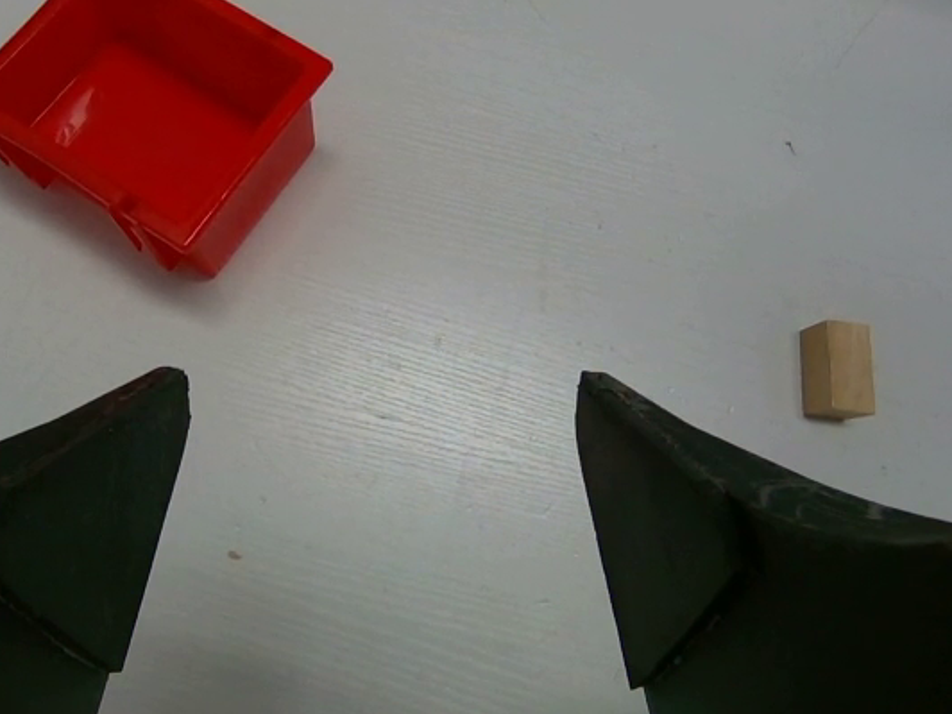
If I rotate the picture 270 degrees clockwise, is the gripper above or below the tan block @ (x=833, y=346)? below
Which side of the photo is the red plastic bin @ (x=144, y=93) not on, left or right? right
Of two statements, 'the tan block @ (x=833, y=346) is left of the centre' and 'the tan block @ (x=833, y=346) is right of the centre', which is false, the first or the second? the first
